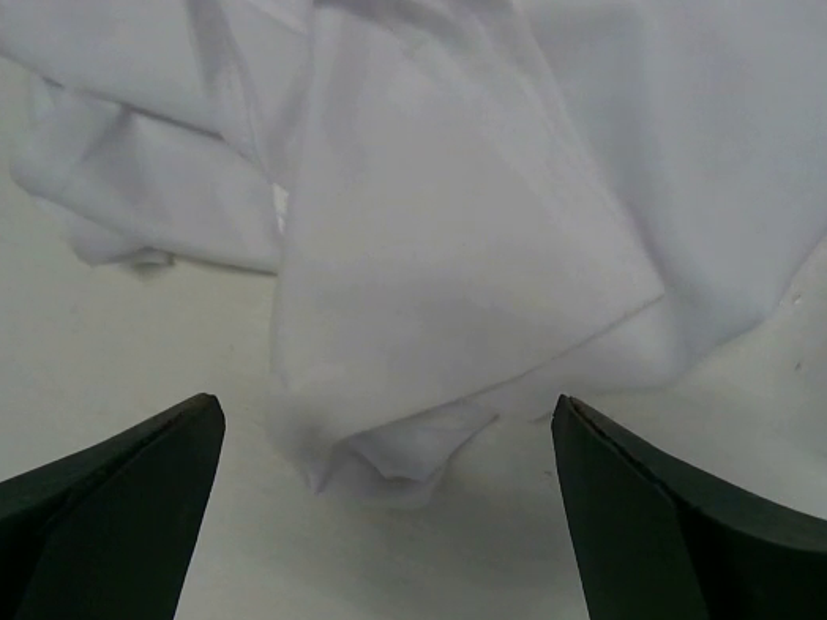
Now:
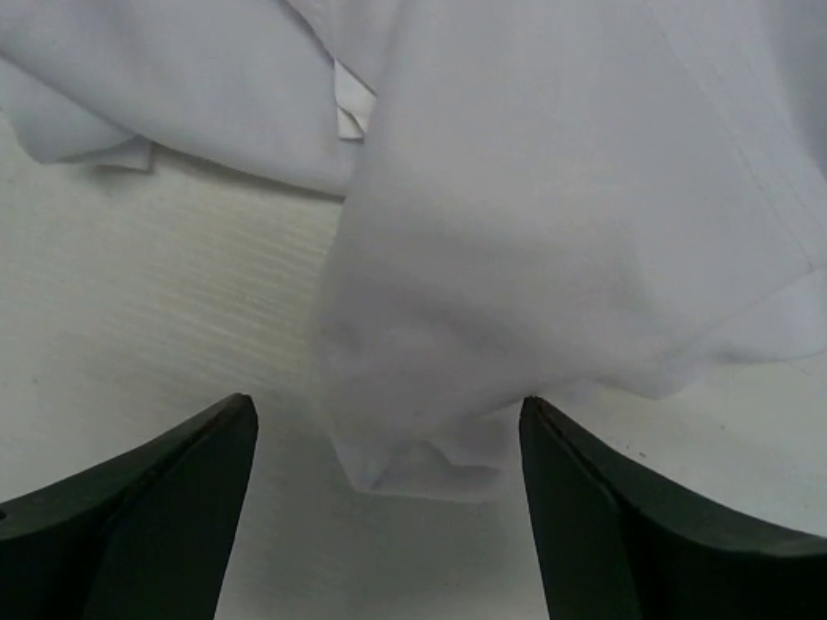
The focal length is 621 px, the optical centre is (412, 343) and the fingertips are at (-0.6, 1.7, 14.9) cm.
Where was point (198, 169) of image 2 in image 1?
[200, 260]
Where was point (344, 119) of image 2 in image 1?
[280, 220]
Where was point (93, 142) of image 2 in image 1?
[120, 251]
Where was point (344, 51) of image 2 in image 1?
[276, 175]
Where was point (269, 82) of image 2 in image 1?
[230, 201]
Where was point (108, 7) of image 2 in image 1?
[127, 165]
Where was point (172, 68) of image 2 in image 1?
[169, 199]
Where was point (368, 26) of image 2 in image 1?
[288, 158]
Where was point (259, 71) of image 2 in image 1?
[223, 195]
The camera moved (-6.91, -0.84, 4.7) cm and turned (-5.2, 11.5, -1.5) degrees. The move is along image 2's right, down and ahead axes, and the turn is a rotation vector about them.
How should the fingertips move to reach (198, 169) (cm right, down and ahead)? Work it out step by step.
In image 1: (200, 260)
Lens distortion: small
Corrected for the turn = (200, 260) rotated by (5.2, -11.5, 1.5) degrees = (46, 183)
Shift in x = 46 - 198 = -152 px
Pixels from centre = 46 - 412 = -366 px
Depth = (focal length * move right - pixels from centre * move ahead) / shift = (621 * (-6.91) - (-366) * 4.7) / (-152) = (-4291.11 - (-1720.2)) / (-152) = -2570.91 / (-152) = 16.9 cm
Right of the camera = (x - centre x) * depth / focal length = (198 - 412) * 16.9 / 621 = -5.8 cm
Down from the camera = (y - centre y) * depth / focal length = (169 - 343) * 16.9 / 621 = -4.7 cm
Offset = (right, down, depth) - fingertips = (-5.8, -4.7, 16.9) - (-0.6, 1.7, 14.9) = (-5.2, -6.4, 2.0) cm
If I closed now, would that point be between the fingertips? no
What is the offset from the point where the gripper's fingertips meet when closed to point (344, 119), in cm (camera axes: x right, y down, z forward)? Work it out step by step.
In image 1: (280, 220)
Lens distortion: small
Corrected for the turn = (280, 220) rotated by (5.2, -11.5, 1.5) degrees = (141, 144)
Shift in x = 141 - 344 = -203 px
Pixels from centre = 141 - 412 = -271 px
Depth = (focal length * move right - pixels from centre * move ahead) / shift = (621 * (-6.91) - (-271) * 4.7) / (-203) = (-4291.11 - (-1273.7)) / (-203) = -3017.41 / (-203) = 14.9 cm
Right of the camera = (x - centre x) * depth / focal length = (344 - 412) * 14.9 / 621 = -1.6 cm
Down from the camera = (y - centre y) * depth / focal length = (119 - 343) * 14.9 / 621 = -5.4 cm
Offset = (right, down, depth) - fingertips = (-1.6, -5.4, 14.9) - (-0.6, 1.7, 14.9) = (-1.0, -7.1, 0.0) cm
If I closed now, would that point be between the fingertips? no
